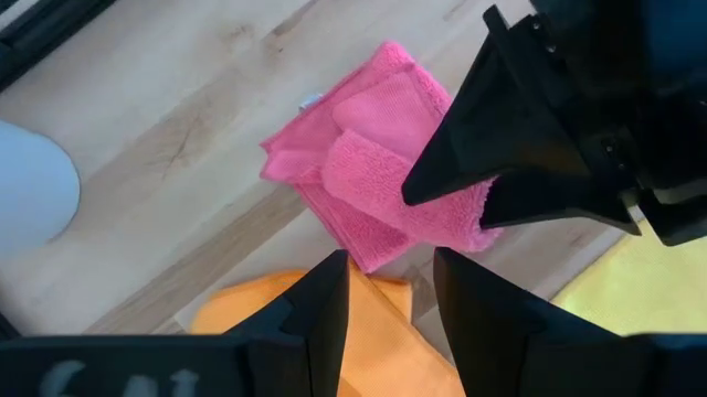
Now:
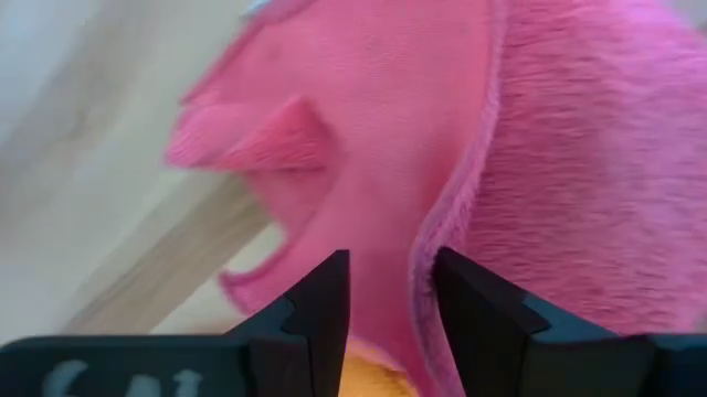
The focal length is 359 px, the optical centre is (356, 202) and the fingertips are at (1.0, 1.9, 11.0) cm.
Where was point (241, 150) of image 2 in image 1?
[305, 172]
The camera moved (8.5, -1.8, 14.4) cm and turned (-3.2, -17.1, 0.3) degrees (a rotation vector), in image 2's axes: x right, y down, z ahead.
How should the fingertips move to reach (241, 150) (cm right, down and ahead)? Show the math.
Same point in image 1: (305, 172)
Lens distortion: small
Corrected for the turn = (305, 172) rotated by (3.2, 17.1, -0.3) degrees = (413, 151)
Disparity in x = 413 - 241 = 172 px
Pixels from centre = 413 - 356 = 57 px
Depth = (focal length × move right - pixels from centre × move ahead) / disparity = (359 × 8.5 - 57 × 14.4) / 172 = (3051.5 - 820.8) / 172 = 2230.7 / 172 = 13.0 cm
Right of the camera = (x - centre x) × depth / focal length = (241 - 356) × 13.0 / 359 = -4.2 cm
Down from the camera = (y - centre y) × depth / focal length = (150 - 202) × 13.0 / 359 = -1.9 cm
From the fingertips = (right, down, depth) - fingertips = (-4.2, -1.9, 13.0) - (1.0, 1.9, 11.0) = (-5.2, -3.8, 2.0) cm
Between the fingers? no
